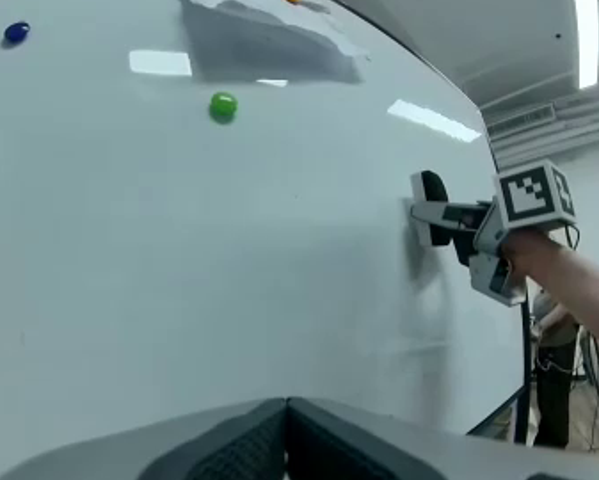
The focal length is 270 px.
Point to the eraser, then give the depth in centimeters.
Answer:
[427, 192], 38.2 centimeters

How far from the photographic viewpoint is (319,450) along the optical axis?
0.251 ft

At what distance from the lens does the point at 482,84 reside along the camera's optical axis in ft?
9.25

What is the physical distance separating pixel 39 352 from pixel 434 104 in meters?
0.81

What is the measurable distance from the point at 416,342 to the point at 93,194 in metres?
0.41

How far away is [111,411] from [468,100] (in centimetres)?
113.5

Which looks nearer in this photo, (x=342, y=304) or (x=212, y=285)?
(x=212, y=285)

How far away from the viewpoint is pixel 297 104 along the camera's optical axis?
0.34m

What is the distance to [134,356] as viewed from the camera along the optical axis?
17.4cm

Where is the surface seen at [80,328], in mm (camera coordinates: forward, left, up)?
(159, 166, -64)

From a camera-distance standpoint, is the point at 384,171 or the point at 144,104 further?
the point at 384,171

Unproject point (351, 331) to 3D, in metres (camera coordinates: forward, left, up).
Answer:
(0.288, -0.059, -0.102)

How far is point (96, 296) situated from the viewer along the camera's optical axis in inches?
6.76

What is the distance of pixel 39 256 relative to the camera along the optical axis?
0.506 feet

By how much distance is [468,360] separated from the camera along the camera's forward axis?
1.352ft

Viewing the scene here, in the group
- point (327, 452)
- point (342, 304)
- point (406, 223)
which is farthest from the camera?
point (406, 223)

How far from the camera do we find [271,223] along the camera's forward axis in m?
0.27

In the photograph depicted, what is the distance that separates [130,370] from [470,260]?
15.76 inches
